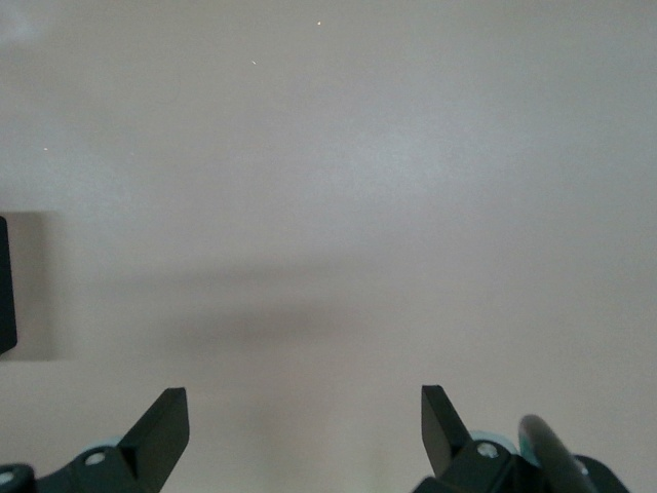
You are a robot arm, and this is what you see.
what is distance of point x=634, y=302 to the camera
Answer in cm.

63.1 centimeters

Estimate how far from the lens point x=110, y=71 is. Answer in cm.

61.9 centimeters

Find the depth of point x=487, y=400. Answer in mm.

658 millimeters

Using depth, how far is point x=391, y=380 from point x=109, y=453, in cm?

60.3 centimeters

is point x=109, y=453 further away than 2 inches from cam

Yep

